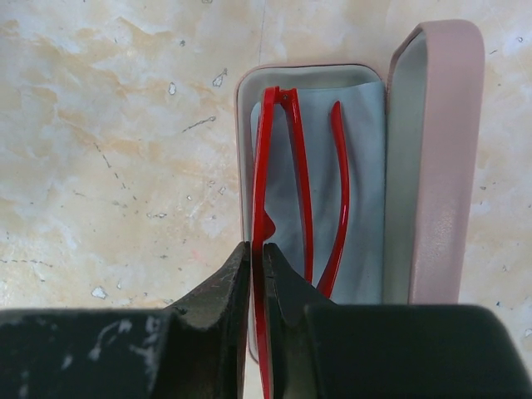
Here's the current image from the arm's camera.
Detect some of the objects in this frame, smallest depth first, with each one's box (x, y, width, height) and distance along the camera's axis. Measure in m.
- pink eyeglasses case: [234, 20, 251, 284], 0.083 m
- gray cleaning cloth: [265, 82, 121, 221], 0.174 m

